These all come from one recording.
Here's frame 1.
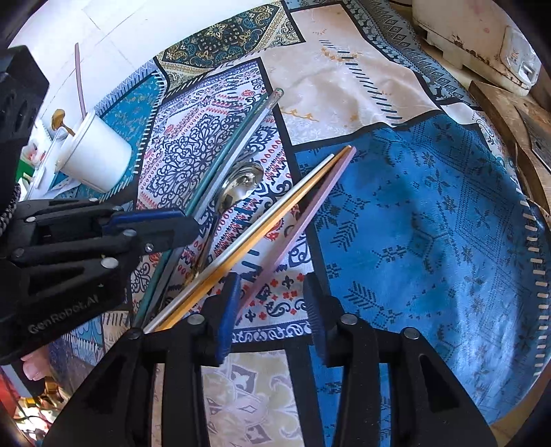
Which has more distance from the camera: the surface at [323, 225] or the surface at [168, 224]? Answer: the surface at [323, 225]
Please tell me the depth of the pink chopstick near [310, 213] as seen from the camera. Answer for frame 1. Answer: ~0.137m
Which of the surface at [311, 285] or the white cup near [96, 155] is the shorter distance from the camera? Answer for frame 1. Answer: the surface at [311, 285]
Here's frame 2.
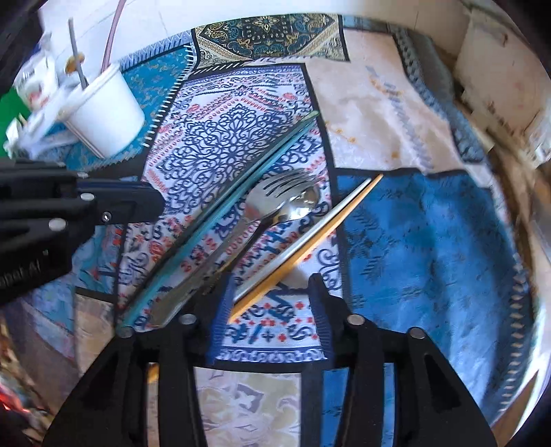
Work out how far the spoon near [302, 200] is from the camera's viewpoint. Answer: ~0.133m
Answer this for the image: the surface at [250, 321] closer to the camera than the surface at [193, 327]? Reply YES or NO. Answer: NO
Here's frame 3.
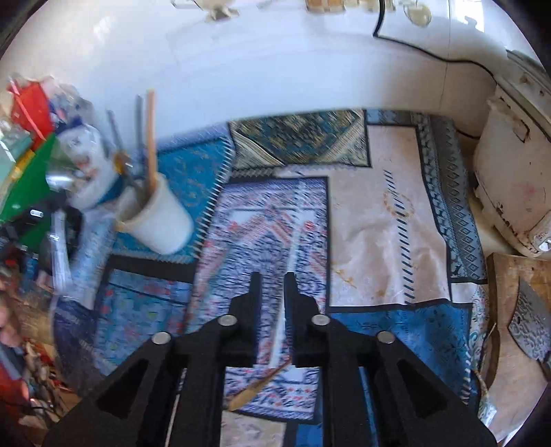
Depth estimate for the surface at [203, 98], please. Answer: ~0.316m
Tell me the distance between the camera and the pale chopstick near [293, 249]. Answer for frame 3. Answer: ~0.264m
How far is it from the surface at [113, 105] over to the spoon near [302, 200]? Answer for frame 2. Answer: ~0.217m
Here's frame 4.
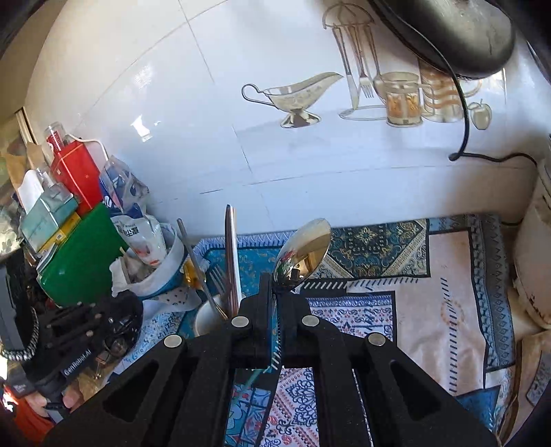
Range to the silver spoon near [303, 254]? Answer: ~0.109m
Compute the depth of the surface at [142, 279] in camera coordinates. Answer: ~0.426m
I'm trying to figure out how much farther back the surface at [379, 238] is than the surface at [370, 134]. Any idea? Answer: ~0.096m
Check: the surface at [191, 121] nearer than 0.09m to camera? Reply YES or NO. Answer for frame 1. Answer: NO
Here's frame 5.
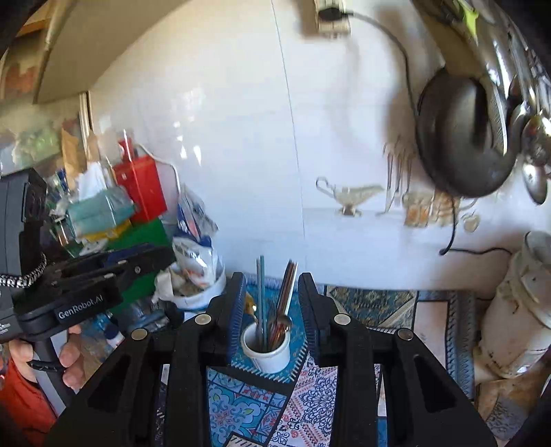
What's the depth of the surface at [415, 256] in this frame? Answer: ~0.390m
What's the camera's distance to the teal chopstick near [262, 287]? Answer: ~0.414m
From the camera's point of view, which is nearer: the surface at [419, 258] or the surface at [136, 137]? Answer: the surface at [419, 258]
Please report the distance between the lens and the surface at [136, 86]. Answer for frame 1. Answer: ~0.282m
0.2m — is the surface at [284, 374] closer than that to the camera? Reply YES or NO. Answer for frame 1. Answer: YES
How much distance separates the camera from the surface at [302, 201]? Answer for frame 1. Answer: ~0.145m
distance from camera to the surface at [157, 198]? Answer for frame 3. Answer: ~0.233m
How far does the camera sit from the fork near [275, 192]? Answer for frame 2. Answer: ~0.131m
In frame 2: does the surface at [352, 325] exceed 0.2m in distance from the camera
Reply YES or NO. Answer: NO
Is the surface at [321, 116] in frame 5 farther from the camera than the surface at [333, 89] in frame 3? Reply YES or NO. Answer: YES
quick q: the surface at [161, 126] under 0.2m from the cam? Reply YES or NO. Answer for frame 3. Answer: NO
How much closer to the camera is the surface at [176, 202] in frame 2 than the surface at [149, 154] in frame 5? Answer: 0.373m
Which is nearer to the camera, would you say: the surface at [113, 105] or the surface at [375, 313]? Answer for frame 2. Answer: the surface at [375, 313]
